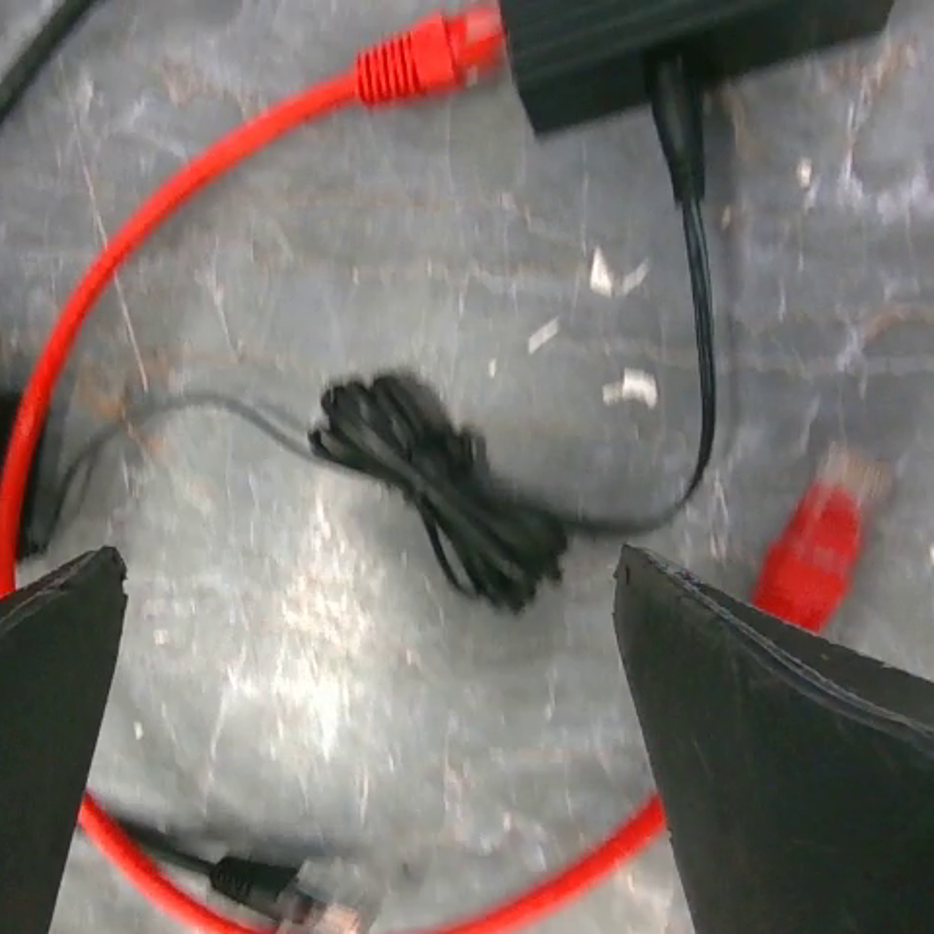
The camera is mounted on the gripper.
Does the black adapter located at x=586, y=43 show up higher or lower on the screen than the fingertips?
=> Higher
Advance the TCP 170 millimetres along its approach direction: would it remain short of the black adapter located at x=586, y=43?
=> Nope
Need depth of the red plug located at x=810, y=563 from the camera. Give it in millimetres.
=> Approx. 157 millimetres
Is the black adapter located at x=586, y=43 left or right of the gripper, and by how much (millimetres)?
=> 39 millimetres right
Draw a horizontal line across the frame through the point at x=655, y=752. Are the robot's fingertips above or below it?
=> Above
